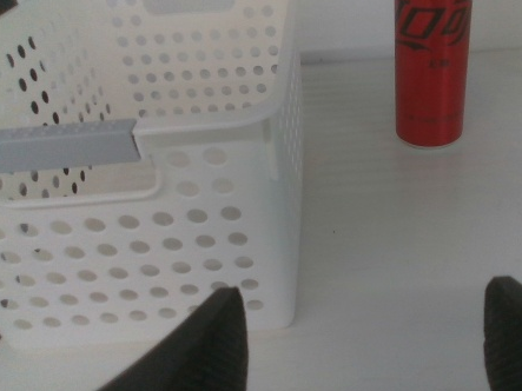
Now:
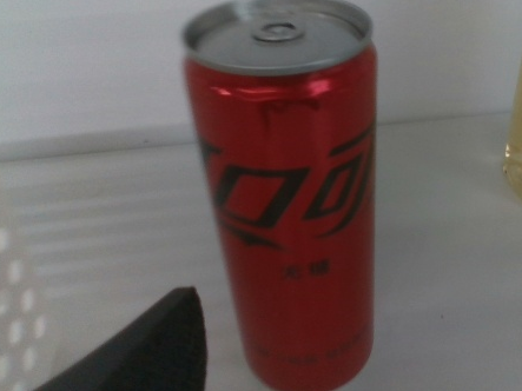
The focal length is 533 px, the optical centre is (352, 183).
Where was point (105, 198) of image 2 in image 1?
[303, 83]
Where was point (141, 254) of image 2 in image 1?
[331, 104]
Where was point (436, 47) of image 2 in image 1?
[504, 0]
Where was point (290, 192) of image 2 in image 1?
[436, 19]
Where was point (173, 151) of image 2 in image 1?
[336, 64]
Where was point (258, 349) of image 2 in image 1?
[408, 117]
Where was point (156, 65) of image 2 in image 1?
[331, 10]
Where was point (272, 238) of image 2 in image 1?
[426, 44]
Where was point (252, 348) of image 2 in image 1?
[404, 119]
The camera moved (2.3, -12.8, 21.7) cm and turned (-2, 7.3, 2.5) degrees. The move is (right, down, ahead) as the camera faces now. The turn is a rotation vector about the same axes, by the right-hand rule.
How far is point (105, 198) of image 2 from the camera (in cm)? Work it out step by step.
In image 1: (303, 83)
Lens distortion: small
Without the rotation = (303, 83) rotated by (2, -7.3, -2.5) degrees = (228, 65)
Disparity in y = 65 − 198 = -133 px
Pixels from centre = 65 − 183 = -118 px
Depth = (focal length × move down − pixels from centre × move ahead) / disparity = (533 × (-12.8) − (-118) × 21.7) / (-133) = (-6822.4 − (-2560.6)) / (-133) = -4261.8 / (-133) = 32.0 cm
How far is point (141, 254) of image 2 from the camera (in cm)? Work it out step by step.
In image 1: (331, 104)
Lens distortion: small
Without the rotation = (331, 104) rotated by (2, -7.3, -2.5) degrees = (258, 86)
Disparity in y = 86 − 254 = -168 px
Pixels from centre = 86 − 183 = -97 px
Depth = (focal length × move down − pixels from centre × move ahead) / disparity = (533 × (-12.8) − (-97) × 21.7) / (-168) = (-6822.4 − (-2104.9)) / (-168) = -4717.5 / (-168) = 28.1 cm
